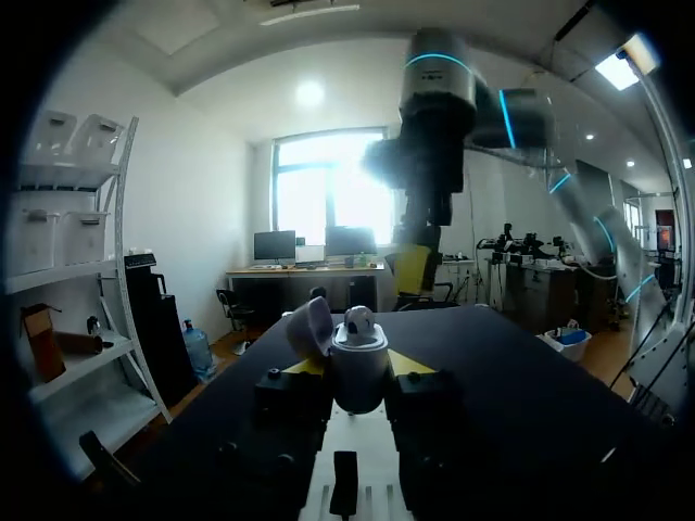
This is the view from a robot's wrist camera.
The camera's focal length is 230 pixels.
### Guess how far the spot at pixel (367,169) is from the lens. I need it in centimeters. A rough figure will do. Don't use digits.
twenty-three centimetres

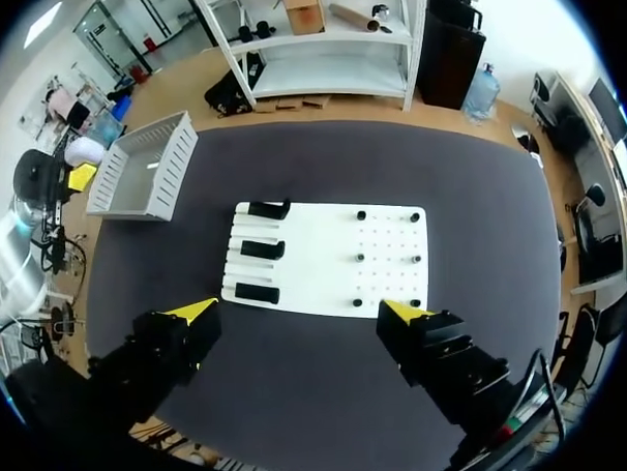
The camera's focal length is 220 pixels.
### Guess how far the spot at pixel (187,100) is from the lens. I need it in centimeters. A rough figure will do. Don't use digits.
one hundred sixty-seven centimetres

